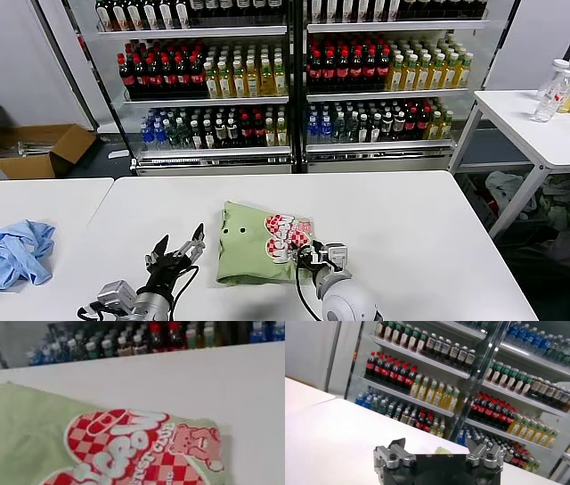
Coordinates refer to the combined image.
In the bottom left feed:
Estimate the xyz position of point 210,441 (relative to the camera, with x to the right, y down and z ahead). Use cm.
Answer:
(6.0, 3.4, 25.7)

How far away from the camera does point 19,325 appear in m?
1.35

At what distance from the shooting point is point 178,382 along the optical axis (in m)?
0.39

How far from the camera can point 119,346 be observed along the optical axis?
129.8 cm

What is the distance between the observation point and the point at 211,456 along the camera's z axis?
24.3cm

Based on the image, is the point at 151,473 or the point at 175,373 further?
the point at 175,373

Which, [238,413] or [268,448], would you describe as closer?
[268,448]

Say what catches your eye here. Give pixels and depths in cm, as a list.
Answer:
- graphic (129,467): 26.0 cm

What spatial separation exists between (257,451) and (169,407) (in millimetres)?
121

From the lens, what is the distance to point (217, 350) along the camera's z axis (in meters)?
0.44

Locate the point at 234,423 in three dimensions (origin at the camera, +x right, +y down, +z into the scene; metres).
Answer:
(0.093, 0.021, 0.291)

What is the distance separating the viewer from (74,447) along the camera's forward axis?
0.31 m

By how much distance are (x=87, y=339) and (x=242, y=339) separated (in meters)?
0.70

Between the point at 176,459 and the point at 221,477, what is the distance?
4.2 cm

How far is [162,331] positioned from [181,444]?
104.1 cm

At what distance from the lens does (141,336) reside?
4.173 feet

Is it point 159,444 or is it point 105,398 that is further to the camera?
point 105,398

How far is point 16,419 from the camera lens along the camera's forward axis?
1.226ft
